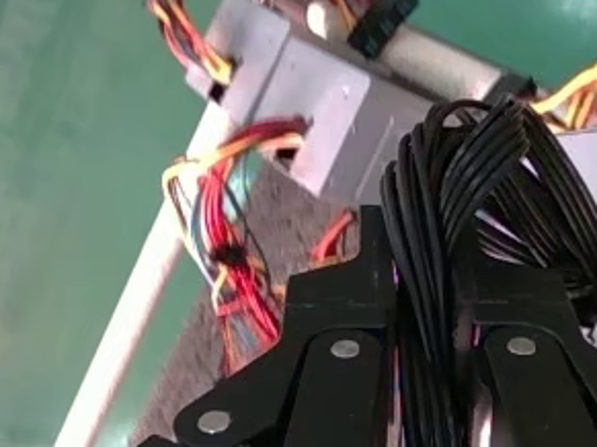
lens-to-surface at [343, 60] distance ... 444 mm
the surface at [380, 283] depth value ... 144 mm
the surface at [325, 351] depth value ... 124 mm
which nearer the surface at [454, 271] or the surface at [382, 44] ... The surface at [454, 271]
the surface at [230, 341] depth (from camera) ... 505 mm
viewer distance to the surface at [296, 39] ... 475 mm
